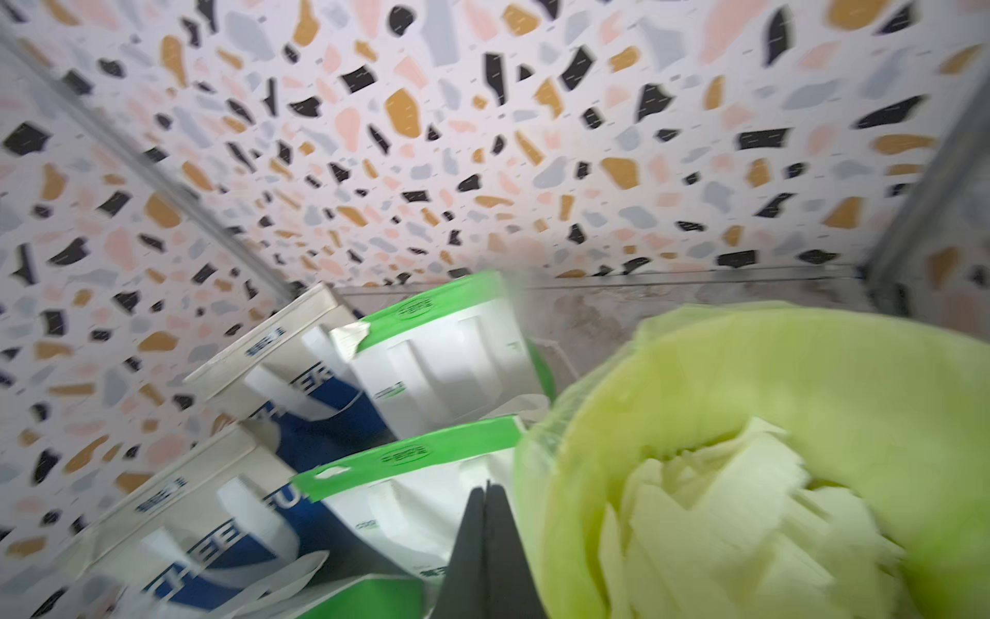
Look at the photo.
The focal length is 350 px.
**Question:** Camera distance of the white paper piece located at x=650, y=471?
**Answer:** 0.288 m

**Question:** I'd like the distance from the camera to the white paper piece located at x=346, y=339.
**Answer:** 0.367 m

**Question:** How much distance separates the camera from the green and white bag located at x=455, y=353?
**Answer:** 0.382 m

